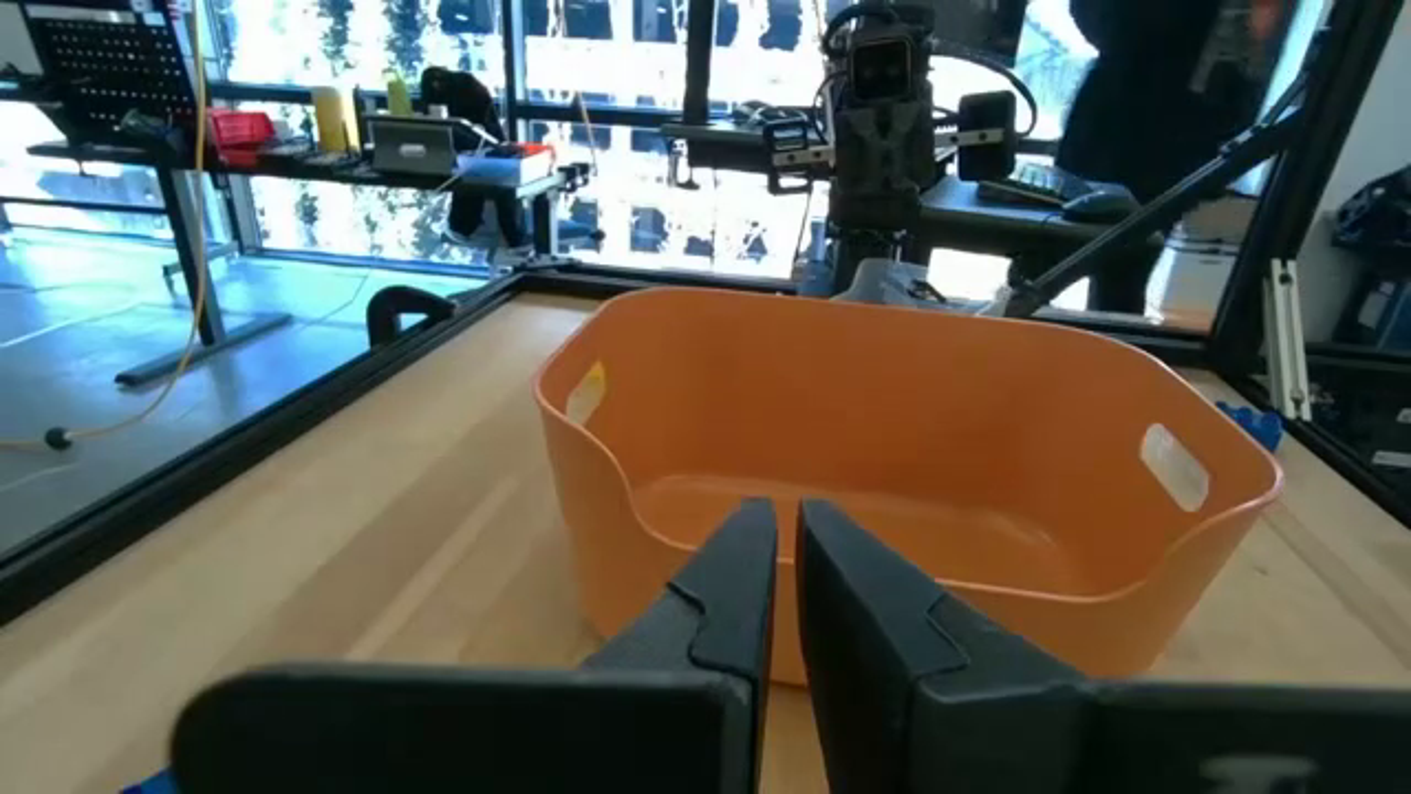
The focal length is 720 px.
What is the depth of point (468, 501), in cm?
42.7
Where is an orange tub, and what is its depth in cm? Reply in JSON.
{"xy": [1006, 440], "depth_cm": 41.0}
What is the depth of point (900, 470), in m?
0.424
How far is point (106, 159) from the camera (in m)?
2.054
